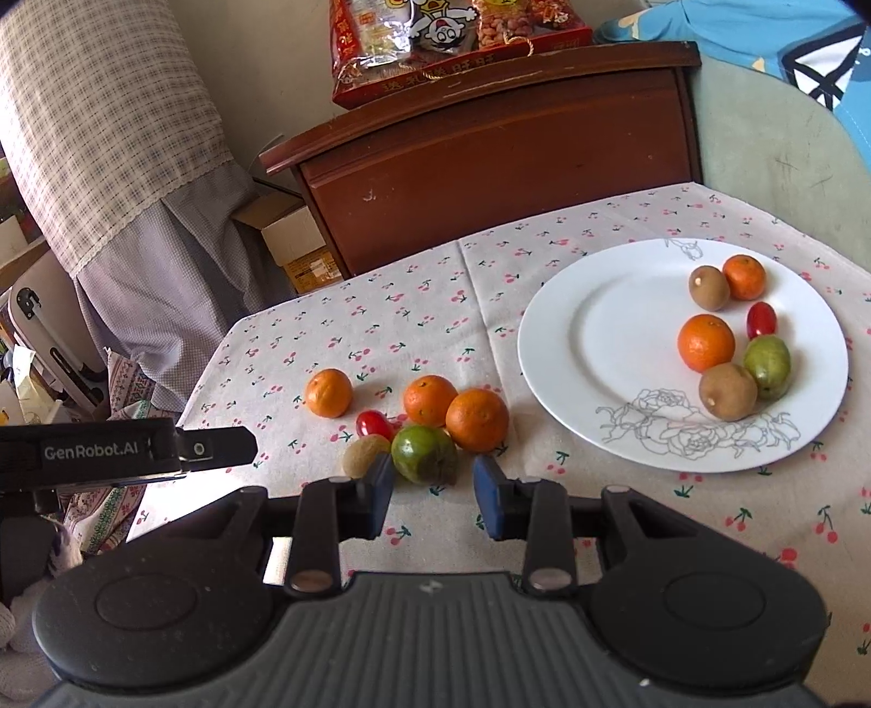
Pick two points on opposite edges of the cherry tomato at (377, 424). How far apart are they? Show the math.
True size ≈ 2.2 cm
Endpoints: (356, 422), (394, 427)
Apparent size = √((394 - 356)² + (427 - 422)²) = 38 px
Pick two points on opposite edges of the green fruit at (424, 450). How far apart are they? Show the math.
True size ≈ 2.7 cm
Endpoints: (422, 484), (426, 427)
Apparent size = √((426 - 422)² + (484 - 427)²) = 57 px
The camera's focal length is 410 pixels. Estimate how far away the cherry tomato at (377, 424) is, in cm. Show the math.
Depth = focal length · true size / apparent size = 410 · 2.2 / 38 = 23.7 cm
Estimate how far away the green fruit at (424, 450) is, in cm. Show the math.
Depth = focal length · true size / apparent size = 410 · 2.7 / 57 = 19.4 cm
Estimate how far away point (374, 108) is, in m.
0.335
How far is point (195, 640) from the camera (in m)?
0.038
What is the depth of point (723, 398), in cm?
14.1
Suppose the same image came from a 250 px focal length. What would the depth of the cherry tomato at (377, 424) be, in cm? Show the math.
Depth = focal length · true size / apparent size = 250 · 2.2 / 38 = 14.5 cm
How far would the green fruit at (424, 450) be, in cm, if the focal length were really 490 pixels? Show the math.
Depth = focal length · true size / apparent size = 490 · 2.7 / 57 = 23.2 cm
